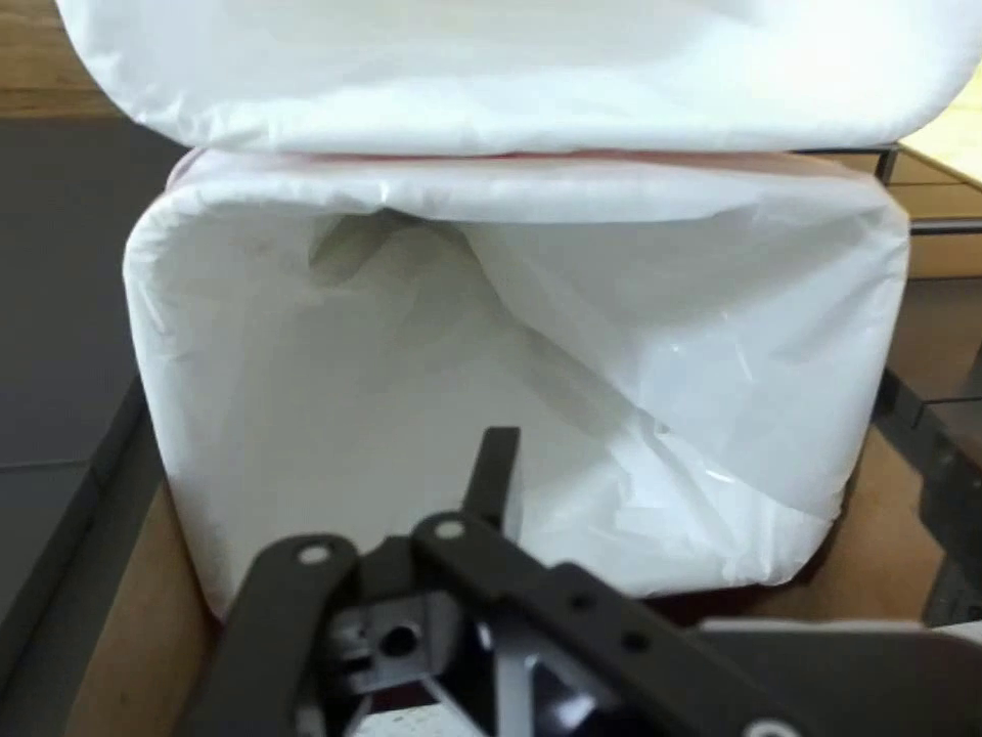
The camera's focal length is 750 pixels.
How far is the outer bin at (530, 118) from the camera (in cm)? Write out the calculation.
Actual size ≈ 35.9 cm
Edges: (95, 77), (968, 77)
Apparent size = 968 - 95 = 873 px
Distance = focal length × actual size / apparent size = 750 × 35.9 / 873 = 30.8 cm
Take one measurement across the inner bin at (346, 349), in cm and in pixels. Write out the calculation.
Actual size ≈ 36.6 cm
Edges: (145, 383), (875, 385)
Apparent size = √((875 - 145)² + (385 - 383)²) = 730 px
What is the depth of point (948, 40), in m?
0.34
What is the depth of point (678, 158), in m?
0.34
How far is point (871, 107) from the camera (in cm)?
34.3
